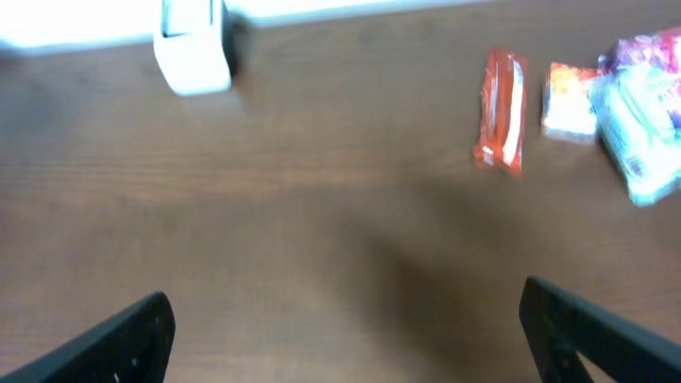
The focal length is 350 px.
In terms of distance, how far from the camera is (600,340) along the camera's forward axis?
6.4 centimetres

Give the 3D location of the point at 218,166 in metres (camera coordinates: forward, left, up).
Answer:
(0.394, 0.135, 0.027)

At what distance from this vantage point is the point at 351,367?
26.1 cm

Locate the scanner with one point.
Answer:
(194, 45)

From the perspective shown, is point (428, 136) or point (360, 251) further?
point (428, 136)

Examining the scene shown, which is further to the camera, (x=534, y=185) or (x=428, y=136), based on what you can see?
(x=428, y=136)

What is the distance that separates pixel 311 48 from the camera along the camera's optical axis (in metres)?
0.501

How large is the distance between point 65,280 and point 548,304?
40.9 centimetres

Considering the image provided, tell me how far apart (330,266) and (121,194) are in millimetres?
257

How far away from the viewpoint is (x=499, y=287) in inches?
11.07

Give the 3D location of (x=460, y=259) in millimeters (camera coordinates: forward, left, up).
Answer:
(299, -106, -60)

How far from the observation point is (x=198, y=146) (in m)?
0.416

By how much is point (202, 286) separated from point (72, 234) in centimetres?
17.1

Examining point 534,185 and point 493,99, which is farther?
point 493,99

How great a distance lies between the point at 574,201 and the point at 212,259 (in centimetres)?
34.2

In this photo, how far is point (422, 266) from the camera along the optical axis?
0.300 meters

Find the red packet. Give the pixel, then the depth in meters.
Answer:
[501,110], 0.356 meters

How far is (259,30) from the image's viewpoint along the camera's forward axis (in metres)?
0.545

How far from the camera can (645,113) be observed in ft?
0.951
